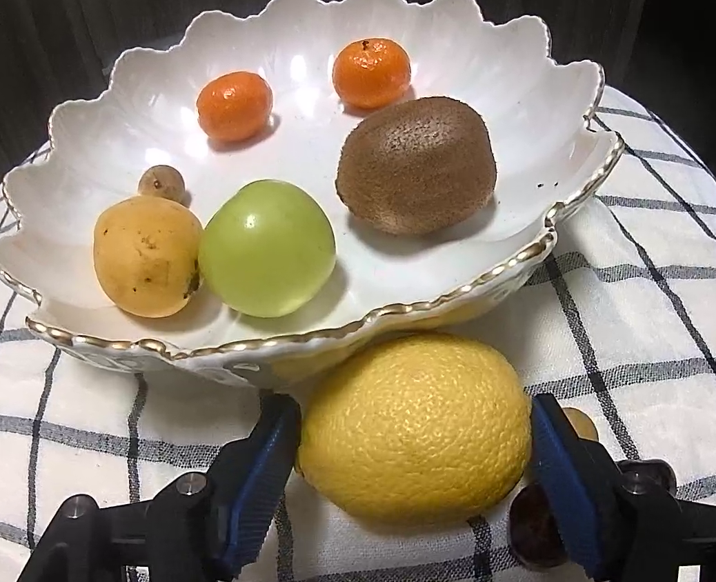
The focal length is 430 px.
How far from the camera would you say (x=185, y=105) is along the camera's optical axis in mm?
247

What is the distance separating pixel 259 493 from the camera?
3.23 inches

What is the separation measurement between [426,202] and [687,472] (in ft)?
0.465

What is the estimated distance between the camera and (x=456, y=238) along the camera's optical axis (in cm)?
16.9

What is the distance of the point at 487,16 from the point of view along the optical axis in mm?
586

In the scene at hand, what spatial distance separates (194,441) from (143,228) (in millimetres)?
79

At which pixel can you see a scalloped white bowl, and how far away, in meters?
(487, 52), 0.211 meters

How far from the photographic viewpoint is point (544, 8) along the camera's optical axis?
558 mm

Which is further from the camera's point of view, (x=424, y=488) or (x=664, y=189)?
(x=664, y=189)

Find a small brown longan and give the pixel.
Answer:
(161, 184)

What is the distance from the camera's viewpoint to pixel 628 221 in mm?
184

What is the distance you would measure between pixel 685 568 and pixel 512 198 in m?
0.164

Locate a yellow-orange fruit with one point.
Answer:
[145, 255]

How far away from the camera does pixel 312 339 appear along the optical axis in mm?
84

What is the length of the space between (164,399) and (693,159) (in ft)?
1.110

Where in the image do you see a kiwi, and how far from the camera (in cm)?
(418, 165), 14.5 cm

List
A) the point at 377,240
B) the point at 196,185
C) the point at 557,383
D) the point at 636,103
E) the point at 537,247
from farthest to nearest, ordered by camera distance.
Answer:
the point at 636,103 → the point at 196,185 → the point at 377,240 → the point at 557,383 → the point at 537,247

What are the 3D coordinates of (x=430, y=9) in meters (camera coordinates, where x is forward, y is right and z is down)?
(0.231, 0.042, -0.184)

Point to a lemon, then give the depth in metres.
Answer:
[414, 431], 0.090 metres

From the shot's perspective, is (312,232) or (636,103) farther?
(636,103)

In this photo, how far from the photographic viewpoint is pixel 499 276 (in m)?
0.087

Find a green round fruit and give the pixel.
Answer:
(267,248)

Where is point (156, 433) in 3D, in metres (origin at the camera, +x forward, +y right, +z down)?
(0.145, -0.080, 0.054)
